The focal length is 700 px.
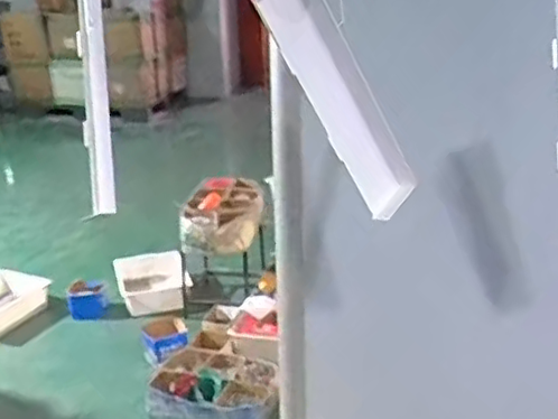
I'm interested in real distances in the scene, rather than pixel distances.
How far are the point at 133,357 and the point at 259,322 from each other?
0.46 meters

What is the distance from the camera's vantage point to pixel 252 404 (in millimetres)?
2103

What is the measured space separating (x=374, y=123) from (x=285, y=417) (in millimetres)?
1012

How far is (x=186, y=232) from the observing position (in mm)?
2636

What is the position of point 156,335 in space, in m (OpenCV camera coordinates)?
(-0.428, 0.440, 2.478)

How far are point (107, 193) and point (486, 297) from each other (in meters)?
1.02

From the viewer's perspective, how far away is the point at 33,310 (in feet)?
8.97

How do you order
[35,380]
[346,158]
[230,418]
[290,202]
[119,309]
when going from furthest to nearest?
[119,309]
[35,380]
[230,418]
[290,202]
[346,158]

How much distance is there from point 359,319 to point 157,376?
89.2 centimetres

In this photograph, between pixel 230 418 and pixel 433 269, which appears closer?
pixel 433 269

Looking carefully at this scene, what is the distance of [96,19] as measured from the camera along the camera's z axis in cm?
90.6

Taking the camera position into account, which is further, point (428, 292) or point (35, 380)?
point (35, 380)

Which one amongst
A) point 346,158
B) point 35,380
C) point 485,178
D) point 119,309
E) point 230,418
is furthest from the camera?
point 119,309

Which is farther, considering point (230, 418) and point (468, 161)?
point (230, 418)

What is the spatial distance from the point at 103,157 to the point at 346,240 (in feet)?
2.58

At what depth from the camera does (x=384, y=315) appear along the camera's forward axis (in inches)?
67.91

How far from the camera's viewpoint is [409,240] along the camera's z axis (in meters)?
1.55

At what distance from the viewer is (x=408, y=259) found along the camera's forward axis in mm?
1583

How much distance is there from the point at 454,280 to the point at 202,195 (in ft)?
4.38

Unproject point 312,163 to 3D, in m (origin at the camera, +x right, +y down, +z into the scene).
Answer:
(0.068, -0.096, 1.449)

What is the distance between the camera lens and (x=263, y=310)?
267.1 centimetres

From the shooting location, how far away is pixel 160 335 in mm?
2493

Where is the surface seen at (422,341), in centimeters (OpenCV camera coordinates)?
(36.4, 33.3, 177.3)
